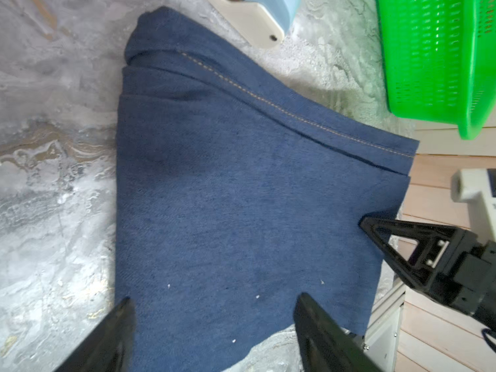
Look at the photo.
(1) left shift needed to align gripper with the blue trousers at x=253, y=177? (yes/no)
Solution: No
(2) Is the blue stapler left or right of the robot hand?
Solution: Right
(3) In this picture, the green basket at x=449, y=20 is left of the gripper or right?
Solution: Right
